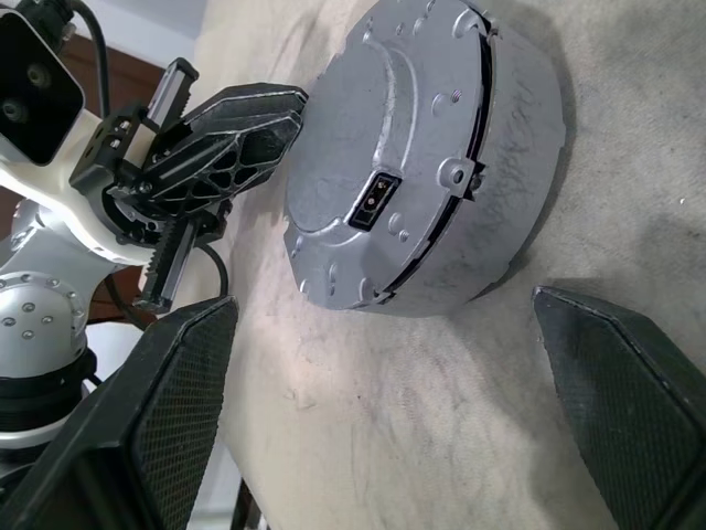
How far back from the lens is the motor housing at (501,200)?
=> 9.5 cm
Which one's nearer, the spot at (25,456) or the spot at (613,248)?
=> The spot at (613,248)
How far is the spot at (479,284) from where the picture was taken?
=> 10.8 cm
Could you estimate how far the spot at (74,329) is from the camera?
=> 23.6 cm
